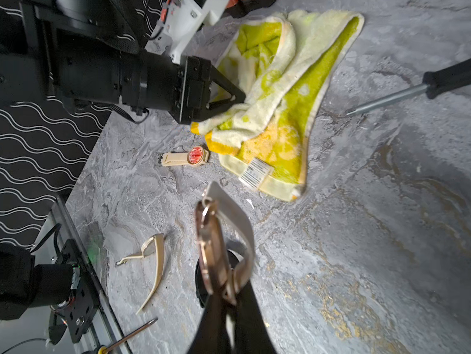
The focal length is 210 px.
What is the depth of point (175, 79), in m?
0.228
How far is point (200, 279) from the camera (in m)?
0.237
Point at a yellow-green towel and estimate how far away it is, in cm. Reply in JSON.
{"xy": [281, 56], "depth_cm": 26.1}
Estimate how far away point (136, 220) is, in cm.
36.9
